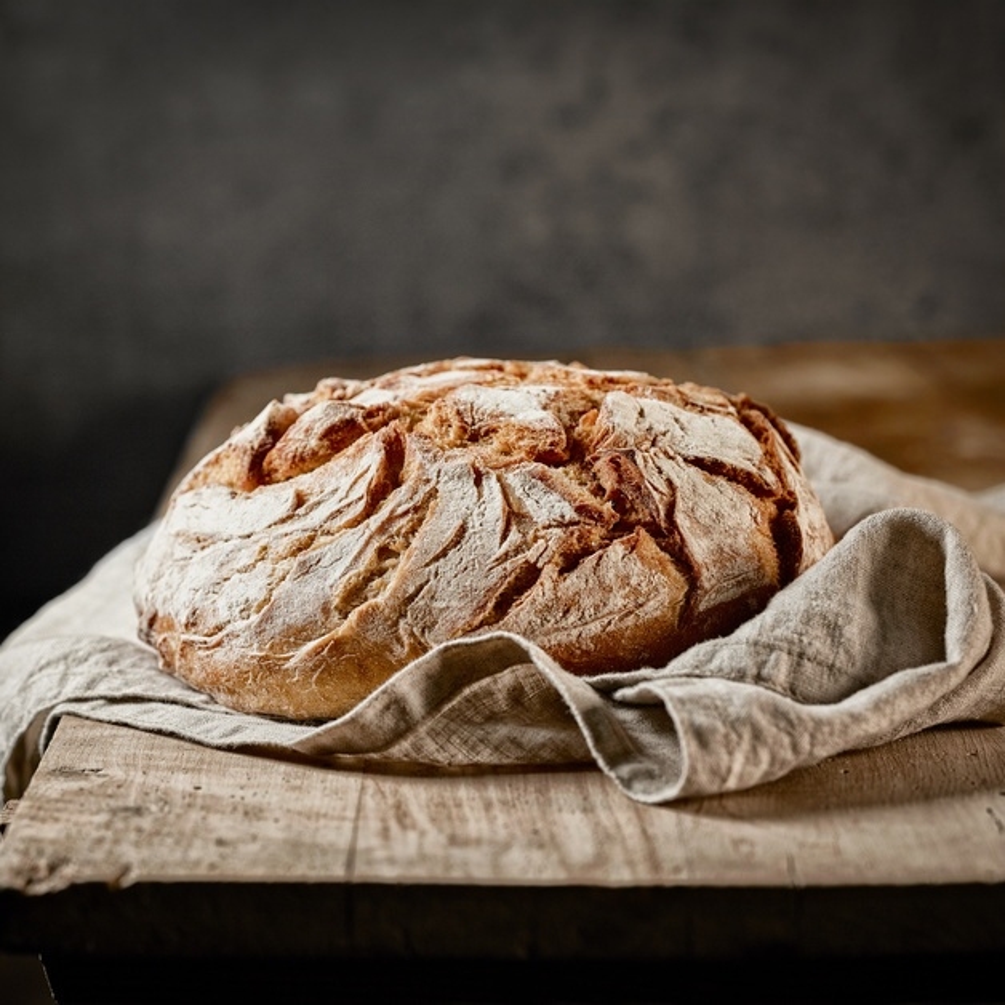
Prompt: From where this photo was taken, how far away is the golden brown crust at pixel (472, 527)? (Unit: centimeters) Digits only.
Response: 75.5

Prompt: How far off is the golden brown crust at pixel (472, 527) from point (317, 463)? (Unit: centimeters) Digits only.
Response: 8.1

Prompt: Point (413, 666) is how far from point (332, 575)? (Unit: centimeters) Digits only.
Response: 5.5

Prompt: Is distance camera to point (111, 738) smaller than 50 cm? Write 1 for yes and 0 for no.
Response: 0

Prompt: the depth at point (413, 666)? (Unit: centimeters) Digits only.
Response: 72.4

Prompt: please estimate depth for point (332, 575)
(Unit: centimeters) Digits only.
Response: 75.7

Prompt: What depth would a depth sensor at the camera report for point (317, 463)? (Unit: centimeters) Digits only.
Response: 80.4

